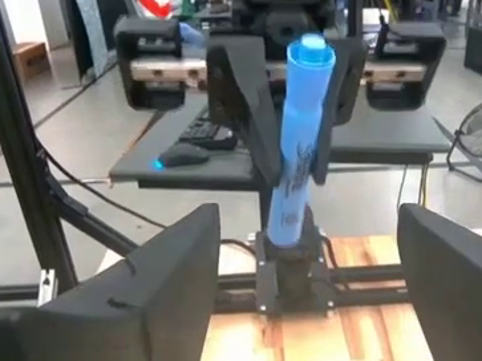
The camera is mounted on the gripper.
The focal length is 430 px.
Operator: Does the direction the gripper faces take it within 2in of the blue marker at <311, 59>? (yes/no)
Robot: Yes.
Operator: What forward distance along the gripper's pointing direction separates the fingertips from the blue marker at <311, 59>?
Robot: 74mm.
